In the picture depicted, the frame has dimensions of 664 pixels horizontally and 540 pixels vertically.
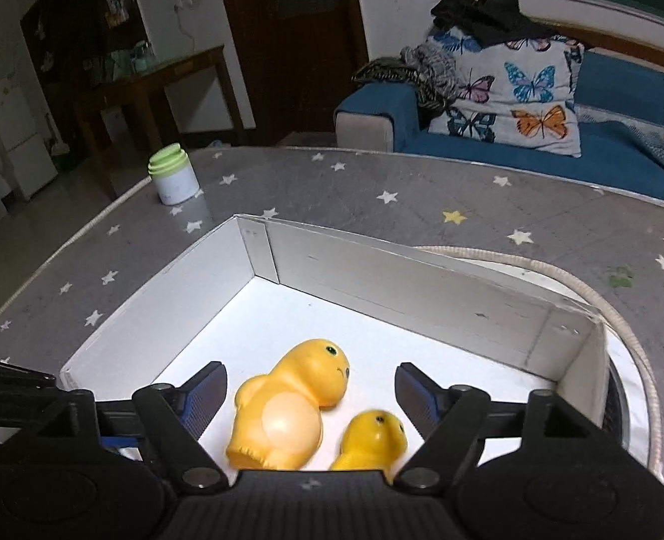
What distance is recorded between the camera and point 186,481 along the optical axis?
5.1 cm

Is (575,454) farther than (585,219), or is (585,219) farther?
(585,219)

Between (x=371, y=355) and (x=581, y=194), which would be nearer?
(x=371, y=355)

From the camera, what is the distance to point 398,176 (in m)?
0.413

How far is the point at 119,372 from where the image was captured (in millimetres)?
217

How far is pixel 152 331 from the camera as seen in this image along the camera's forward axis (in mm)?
239

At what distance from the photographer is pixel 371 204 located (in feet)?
1.227

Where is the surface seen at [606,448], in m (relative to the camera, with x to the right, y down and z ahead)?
(0.057, 0.036, 0.054)

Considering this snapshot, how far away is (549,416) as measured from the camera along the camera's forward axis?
7.4 cm

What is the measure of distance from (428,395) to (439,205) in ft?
0.933

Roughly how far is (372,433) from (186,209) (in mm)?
376

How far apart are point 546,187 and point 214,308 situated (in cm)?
35.7

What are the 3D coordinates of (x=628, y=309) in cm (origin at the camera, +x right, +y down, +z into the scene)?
(23.1, 2.8, 21.9)

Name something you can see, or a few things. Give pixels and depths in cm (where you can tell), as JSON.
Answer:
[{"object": "small yellow toy", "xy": [373, 438]}, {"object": "large yellow toy", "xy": [288, 408]}, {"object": "white box", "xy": [411, 278]}, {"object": "star-patterned desk", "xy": [361, 182], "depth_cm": 41.5}]

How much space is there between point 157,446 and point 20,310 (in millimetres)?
449

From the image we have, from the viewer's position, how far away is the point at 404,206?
1.193 ft

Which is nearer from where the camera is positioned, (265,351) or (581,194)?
(265,351)

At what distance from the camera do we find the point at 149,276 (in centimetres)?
34.3
